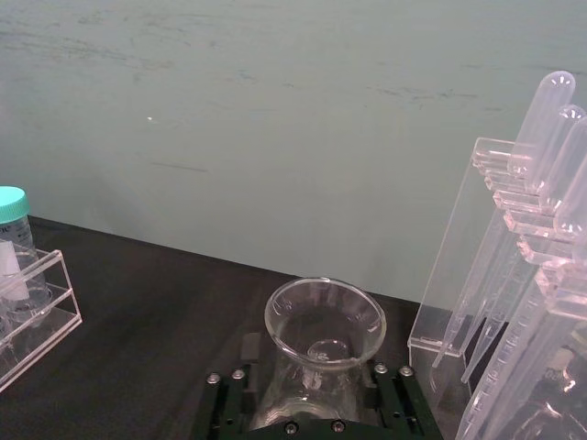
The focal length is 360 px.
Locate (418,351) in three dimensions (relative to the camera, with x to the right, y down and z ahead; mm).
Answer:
(108, 112, 308)

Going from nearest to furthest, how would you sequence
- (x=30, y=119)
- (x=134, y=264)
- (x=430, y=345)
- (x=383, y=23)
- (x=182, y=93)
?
(x=430, y=345), (x=134, y=264), (x=383, y=23), (x=182, y=93), (x=30, y=119)

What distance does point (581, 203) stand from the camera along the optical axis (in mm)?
132

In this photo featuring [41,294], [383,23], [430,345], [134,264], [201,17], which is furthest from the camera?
[201,17]

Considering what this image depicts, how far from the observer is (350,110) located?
21.39 inches

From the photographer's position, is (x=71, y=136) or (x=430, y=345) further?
(x=71, y=136)

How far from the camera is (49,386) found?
0.845 ft

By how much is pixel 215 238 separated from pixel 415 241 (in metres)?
0.394

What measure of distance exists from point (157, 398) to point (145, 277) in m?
0.139

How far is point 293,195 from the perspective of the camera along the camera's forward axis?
0.648 metres

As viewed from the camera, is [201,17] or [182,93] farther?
[182,93]

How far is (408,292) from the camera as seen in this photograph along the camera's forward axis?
69.2 cm

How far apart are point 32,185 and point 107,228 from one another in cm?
19.3

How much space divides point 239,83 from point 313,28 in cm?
14.2

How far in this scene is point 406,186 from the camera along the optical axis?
1.900ft

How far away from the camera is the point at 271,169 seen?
63.2cm

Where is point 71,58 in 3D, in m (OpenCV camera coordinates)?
(-0.384, -0.285, 0.625)

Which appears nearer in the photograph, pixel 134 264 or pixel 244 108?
pixel 134 264

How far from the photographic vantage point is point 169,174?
695mm

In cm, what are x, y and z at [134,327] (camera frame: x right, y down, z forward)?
(-13.6, 9.2, 30.9)

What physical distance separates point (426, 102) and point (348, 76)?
118 mm

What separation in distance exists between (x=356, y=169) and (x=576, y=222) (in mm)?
462

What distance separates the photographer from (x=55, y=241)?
1.332 ft
